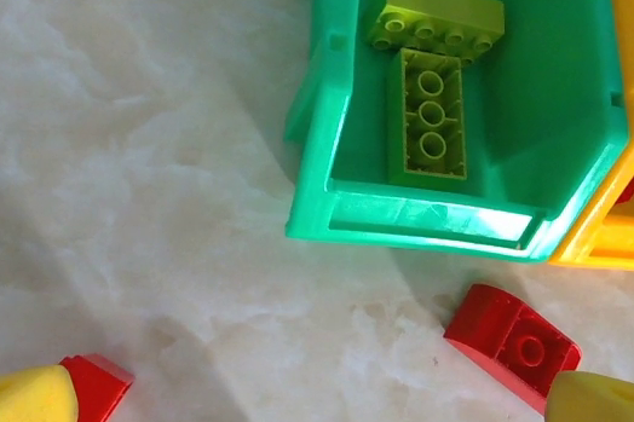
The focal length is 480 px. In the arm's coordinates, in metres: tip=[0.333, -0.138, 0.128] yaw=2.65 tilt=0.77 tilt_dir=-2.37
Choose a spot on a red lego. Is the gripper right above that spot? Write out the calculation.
Red lego: at (496, 330)
Where the gripper would land: (232, 371)
Offset right in the picture ≈ 0.113 m
Offset up in the picture ≈ 0.017 m
Picture right, in the arm's axes = (cos(yaw), sin(yaw)) = (cos(2.65), sin(2.65)) = (-0.882, 0.472)
Picture up, in the arm's axes = (-sin(yaw), cos(yaw)) = (-0.472, -0.882)
Move = offset right × picture right + offset up × picture up = 0.113 × (-0.882, 0.472) + 0.017 × (-0.472, -0.882) = (-0.108, 0.038) m
New position = tip + move = (0.333, -0.138) + (-0.108, 0.038) = (0.225, -0.100) m
Distance to move = √((-0.108)² + 0.038²) = 0.114 m
Lined up (within 0.02 m)? 0.114 ≥ 0.02, so no
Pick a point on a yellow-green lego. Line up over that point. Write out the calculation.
Yellow-green lego: at (420, 16)
Where the gripper would land: (232, 371)
Offset right in the picture ≈ 0.078 m
Offset up in the picture ≈ 0.164 m
Picture right, in the arm's axes = (cos(yaw), sin(yaw)) = (cos(2.65), sin(2.65)) = (-0.882, 0.472)
Picture up, in the arm's axes = (-sin(yaw), cos(yaw)) = (-0.472, -0.882)
Move = offset right × picture right + offset up × picture up = 0.078 × (-0.882, 0.472) + 0.164 × (-0.472, -0.882) = (-0.146, -0.108) m
New position = tip + move = (0.333, -0.138) + (-0.146, -0.108) = (0.187, -0.246) m
Distance to move = √((-0.146)² + (-0.108)²) = 0.182 m
Already lined up (within 0.02 m)? 0.182 ≥ 0.02, so no
